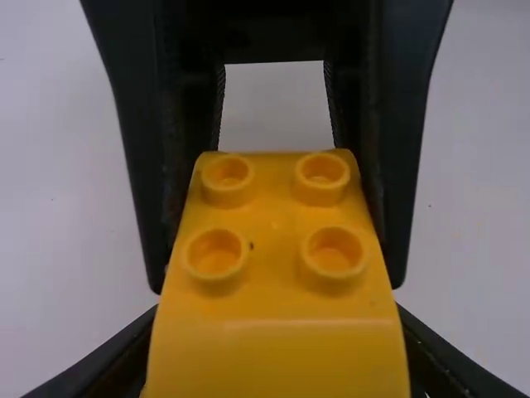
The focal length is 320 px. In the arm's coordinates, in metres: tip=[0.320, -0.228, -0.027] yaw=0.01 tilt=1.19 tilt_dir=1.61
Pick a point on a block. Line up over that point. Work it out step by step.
Block: at (269, 215)
Spot straight below the gripper: (273, 319)
Offset right in the picture ≈ 0.003 m
Offset up in the picture ≈ 0.003 m
Picture right, in the arm's axes = (cos(yaw), sin(yaw)) = (cos(0.01), sin(0.01)) = (1.000, 0.010)
Picture up, in the arm's axes = (-sin(yaw), cos(yaw)) = (-0.010, 1.000)
Move = offset right × picture right + offset up × picture up = 0.003 × (1.000, 0.010) + 0.003 × (-0.010, 1.000) = (0.003, 0.003) m
Goal = tip + move = (0.320, -0.228) + (0.003, 0.003) = (0.323, -0.225) m
Length of the move = √(0.003² + 0.003²) = 0.004 m
Lined up already (within 0.02 m)? 0.004 < 0.02, so yes
